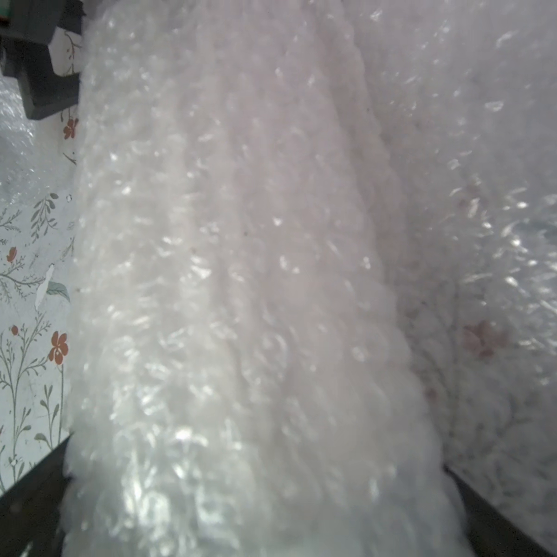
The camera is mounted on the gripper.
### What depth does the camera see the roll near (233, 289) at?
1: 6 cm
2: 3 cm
1

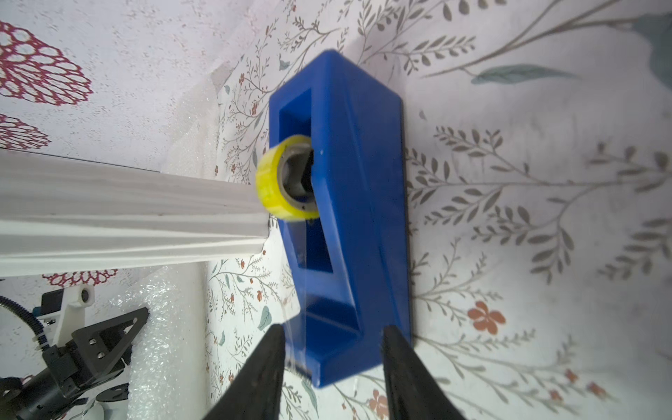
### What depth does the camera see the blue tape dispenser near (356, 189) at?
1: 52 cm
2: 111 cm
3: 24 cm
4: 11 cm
4

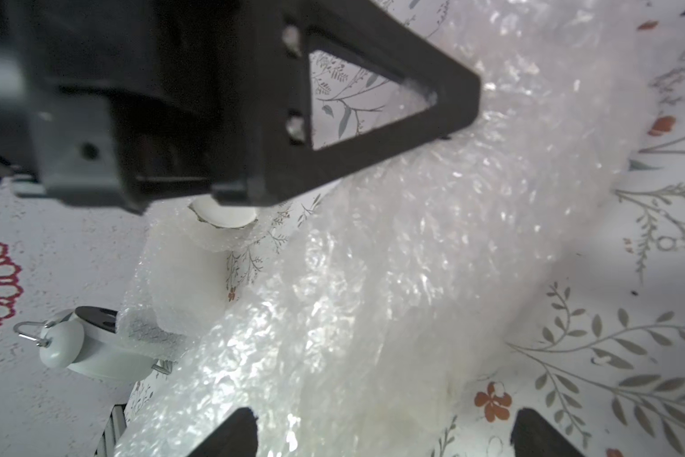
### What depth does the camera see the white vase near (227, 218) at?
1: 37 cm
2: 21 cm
1

